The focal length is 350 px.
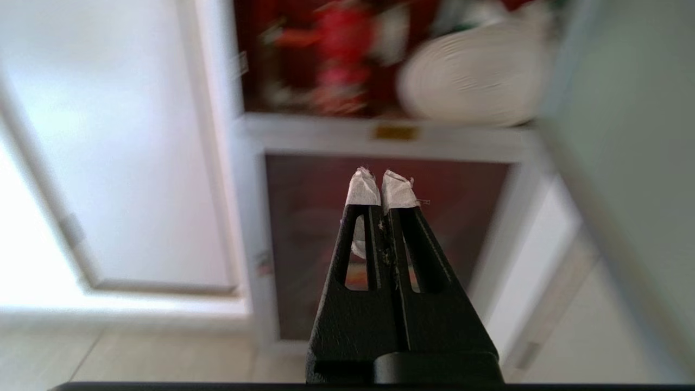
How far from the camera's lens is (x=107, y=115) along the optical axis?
931 millimetres

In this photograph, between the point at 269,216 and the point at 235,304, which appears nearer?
the point at 269,216

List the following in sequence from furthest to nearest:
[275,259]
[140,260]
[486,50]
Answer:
[140,260] → [275,259] → [486,50]

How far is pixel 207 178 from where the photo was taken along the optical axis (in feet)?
3.408

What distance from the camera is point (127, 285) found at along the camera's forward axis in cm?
131.3

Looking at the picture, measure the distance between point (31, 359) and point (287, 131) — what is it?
1.374m

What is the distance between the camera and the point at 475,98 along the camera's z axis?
703 mm

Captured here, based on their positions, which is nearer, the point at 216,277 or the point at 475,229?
the point at 475,229

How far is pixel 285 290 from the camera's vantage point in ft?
3.230

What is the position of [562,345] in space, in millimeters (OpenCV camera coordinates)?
(491, 342, 795)

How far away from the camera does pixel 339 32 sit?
646mm

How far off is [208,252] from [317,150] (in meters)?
0.694

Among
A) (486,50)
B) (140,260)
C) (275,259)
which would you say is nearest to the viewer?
(486,50)

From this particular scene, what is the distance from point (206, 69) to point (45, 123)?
49.9cm

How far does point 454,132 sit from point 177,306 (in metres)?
1.209

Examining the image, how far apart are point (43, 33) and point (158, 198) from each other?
49.0cm

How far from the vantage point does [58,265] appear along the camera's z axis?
1213mm

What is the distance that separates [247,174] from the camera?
2.526ft

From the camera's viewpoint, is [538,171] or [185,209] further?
[185,209]

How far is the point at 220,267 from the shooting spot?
1248mm

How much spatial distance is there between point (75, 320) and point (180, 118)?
3.401 ft

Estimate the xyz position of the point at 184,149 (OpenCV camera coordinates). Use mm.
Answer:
(-466, -133, 984)

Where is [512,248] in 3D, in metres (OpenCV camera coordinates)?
(0.419, 0.133, 0.892)
